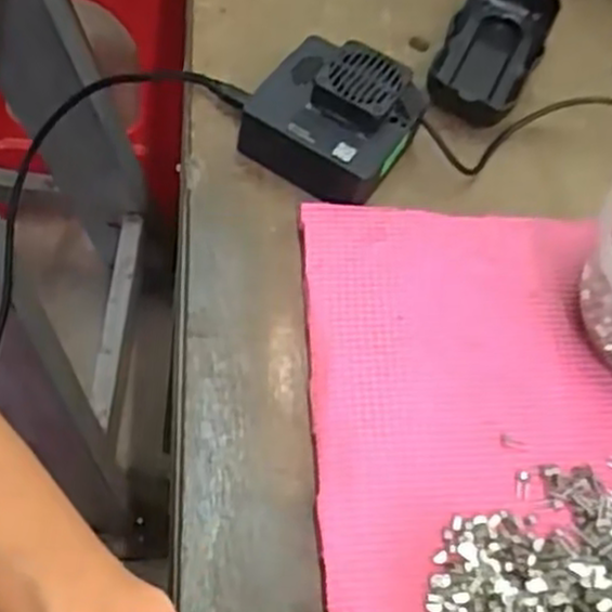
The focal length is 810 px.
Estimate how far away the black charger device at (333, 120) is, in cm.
43.0
